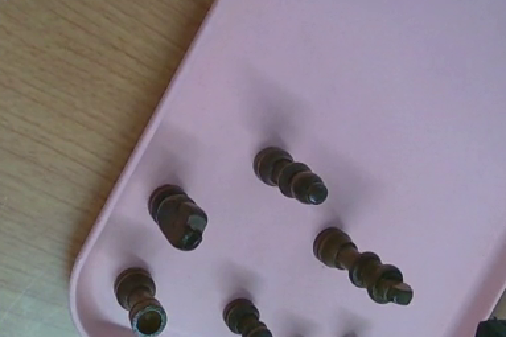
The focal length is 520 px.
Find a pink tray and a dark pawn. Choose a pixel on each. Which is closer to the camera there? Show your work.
Pink tray: pixel (428, 23), depth ≈ 24.1 cm
Dark pawn: pixel (276, 168), depth ≈ 21.5 cm
Compare the depths: 21.5 < 24.1
Closer to the camera: dark pawn
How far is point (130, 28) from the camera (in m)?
0.195
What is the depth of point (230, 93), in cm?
21.3
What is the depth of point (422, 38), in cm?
24.1
